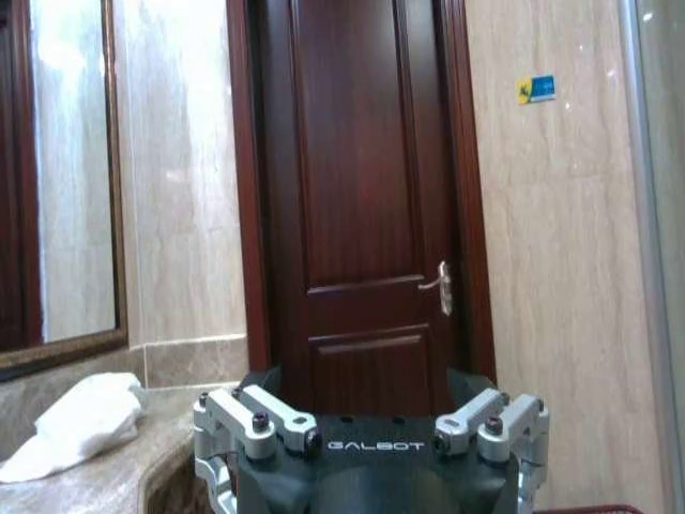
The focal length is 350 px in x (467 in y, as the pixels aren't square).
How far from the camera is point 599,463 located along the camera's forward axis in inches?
44.42

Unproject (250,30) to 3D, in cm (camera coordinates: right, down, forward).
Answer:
(-35.2, -64.2, 128.3)

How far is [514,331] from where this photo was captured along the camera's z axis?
45.91 inches

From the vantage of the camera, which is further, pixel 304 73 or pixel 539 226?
pixel 304 73

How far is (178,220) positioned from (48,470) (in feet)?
2.329

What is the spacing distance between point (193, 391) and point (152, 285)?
334mm

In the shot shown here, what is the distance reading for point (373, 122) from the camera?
4.322 ft

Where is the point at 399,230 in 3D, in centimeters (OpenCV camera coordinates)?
(19.9, -8.7, 129.9)

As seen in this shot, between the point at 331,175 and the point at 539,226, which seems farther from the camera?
the point at 331,175

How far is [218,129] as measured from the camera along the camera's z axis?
1.263 m

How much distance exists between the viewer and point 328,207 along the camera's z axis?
1.321m

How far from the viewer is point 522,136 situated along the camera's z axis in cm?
118.7

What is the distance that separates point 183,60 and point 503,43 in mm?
1149

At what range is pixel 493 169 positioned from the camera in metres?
1.190

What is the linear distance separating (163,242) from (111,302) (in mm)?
242

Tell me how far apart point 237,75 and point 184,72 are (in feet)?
0.702

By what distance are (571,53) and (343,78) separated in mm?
797

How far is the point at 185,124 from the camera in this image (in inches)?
50.05

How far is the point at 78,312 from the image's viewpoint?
1.241 metres

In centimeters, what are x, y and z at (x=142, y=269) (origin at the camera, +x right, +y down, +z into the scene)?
(-73.3, 2.0, 125.1)

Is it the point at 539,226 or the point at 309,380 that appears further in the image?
the point at 309,380
